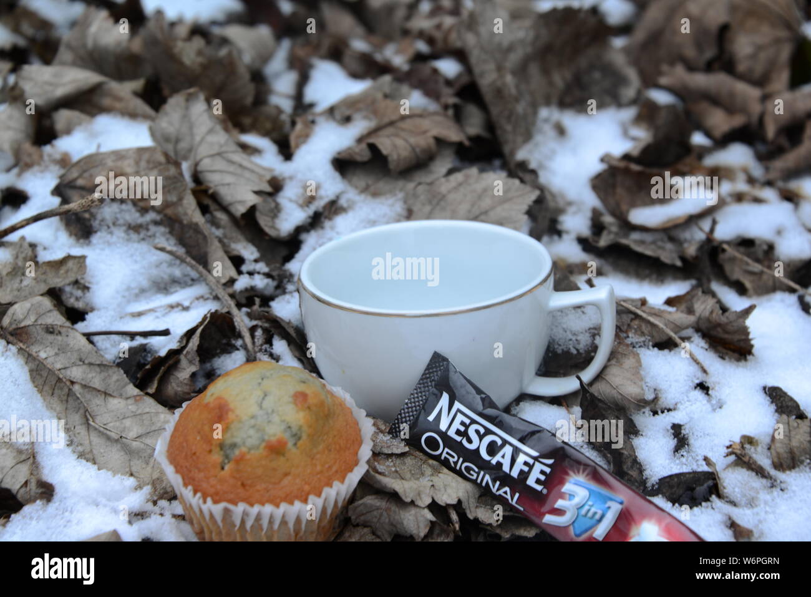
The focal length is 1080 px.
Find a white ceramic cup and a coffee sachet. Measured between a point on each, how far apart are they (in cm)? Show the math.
White ceramic cup: at (437, 310), depth ≈ 36.4 cm
Coffee sachet: at (526, 464), depth ≈ 35.8 cm
Offset in the image plane ≈ 5.9 cm
Depth offset = 36.4 − 35.8 = 0.6 cm
Total distance = √(offset in the image plane² + depth offset²) = √(5.9² + 0.6²) = 5.9 cm
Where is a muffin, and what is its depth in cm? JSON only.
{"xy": [266, 455], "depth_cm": 33.1}
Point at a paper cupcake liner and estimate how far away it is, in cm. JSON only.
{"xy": [268, 513], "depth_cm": 33.1}
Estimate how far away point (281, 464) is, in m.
0.333
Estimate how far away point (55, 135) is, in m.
0.516
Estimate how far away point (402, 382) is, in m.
0.380
